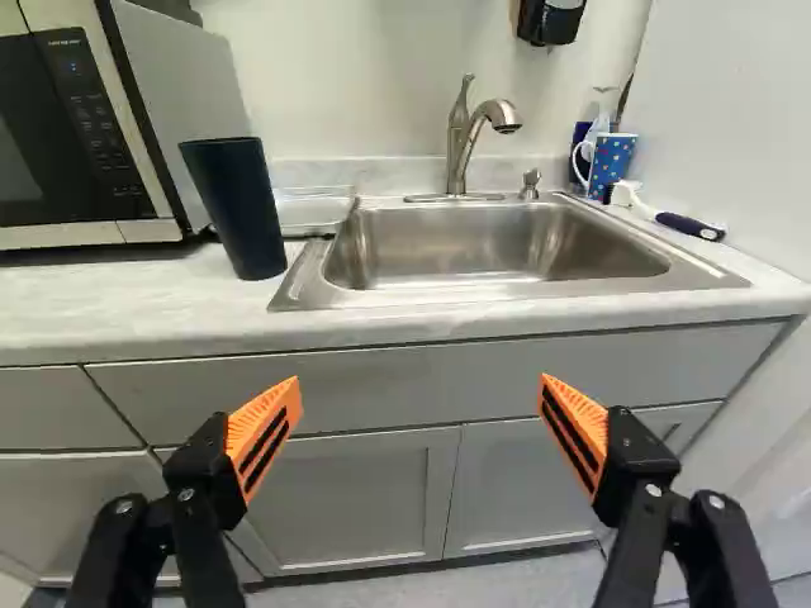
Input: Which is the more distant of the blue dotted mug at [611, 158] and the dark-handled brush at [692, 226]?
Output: The blue dotted mug.
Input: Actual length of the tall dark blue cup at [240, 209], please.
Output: Approximately 17.0 centimetres.
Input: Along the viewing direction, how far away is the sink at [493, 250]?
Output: Approximately 78.4 centimetres.
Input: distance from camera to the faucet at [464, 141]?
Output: Approximately 65.3 centimetres.
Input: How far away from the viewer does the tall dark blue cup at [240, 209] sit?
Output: Approximately 36.6 centimetres.
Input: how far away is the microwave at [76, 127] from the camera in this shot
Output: Approximately 36.3 centimetres.
